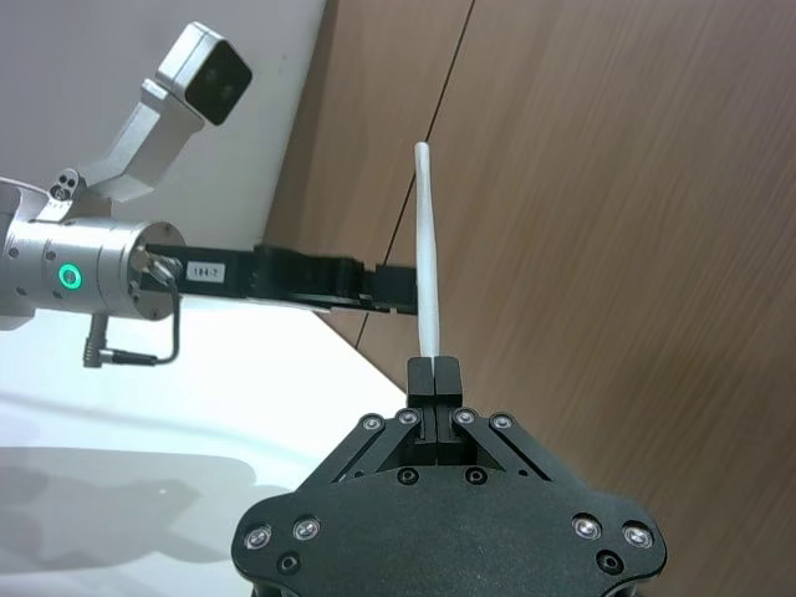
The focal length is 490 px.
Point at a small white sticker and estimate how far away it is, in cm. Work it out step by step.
Position in the image: (205, 270)
Edge pixels: (185, 270), (224, 273)
Span in the image = sqrt((224 - 185)^2 + (273 - 270)^2) = 39 px
True span ≈ 2.2 cm
Distance from the camera = focal length * true span / span in the image = 490 * 2.2 / 39 = 27.6 cm
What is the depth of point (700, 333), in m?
0.42
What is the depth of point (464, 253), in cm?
66.6
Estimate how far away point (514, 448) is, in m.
0.14
